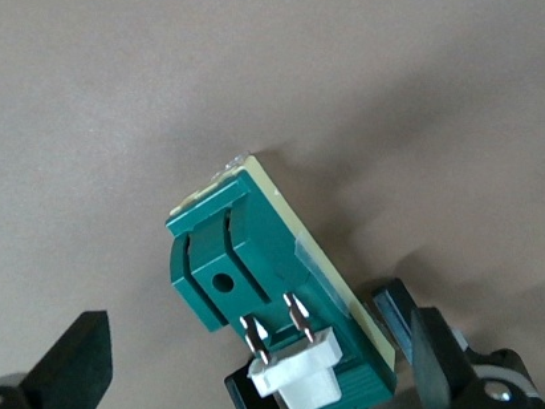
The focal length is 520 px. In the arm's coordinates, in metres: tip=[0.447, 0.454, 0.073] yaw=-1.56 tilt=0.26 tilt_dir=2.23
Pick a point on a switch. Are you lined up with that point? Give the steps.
Switch: pixel (273, 310)
Spot straight below the gripper: (293, 246)
Error right in the image ~ -0.007 m
Error up in the image ~ -0.025 m
Image right, in the arm's axes = (cos(yaw), sin(yaw)) = (cos(-1.56), sin(-1.56)) = (0.011, -1.000)
Image up, in the arm's axes = (-sin(yaw), cos(yaw)) = (1.000, 0.011)
Move = error right * image right + error up * image up = -0.007 * (0.011, -1.000) + (-0.025) * (1.000, 0.011) = (-0.025, 0.007) m
Target = tip + move = (0.447, 0.454) + (-0.025, 0.007) = (0.422, 0.461) m
Length of the move = sqrt((-0.025)**2 + 0.007**2) = 0.026 m
Lined up (within 0.02 m)? 0.026 >= 0.02, so no
